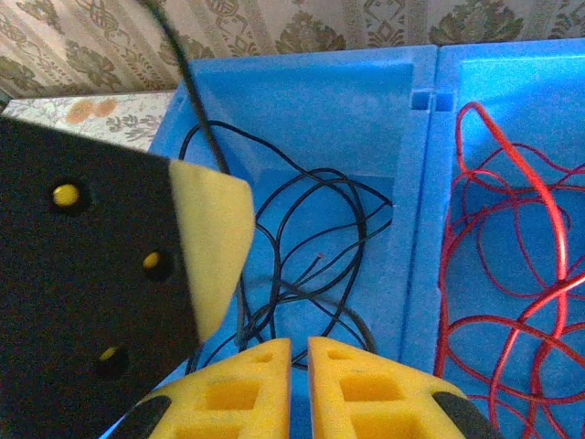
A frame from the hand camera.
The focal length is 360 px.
> Is pixel (201, 283) less than 4.2 centimetres out from the lens?
nope
> how far apart pixel (151, 21) and pixel (216, 48)
Give it in centimeters. Number only.
6.7
> Say whether pixel (151, 21) sits closer to the lens than pixel (421, 282) does.
nope
> Pixel (421, 282) is how far from pixel (159, 404), in centimeters? Number only.
10.1
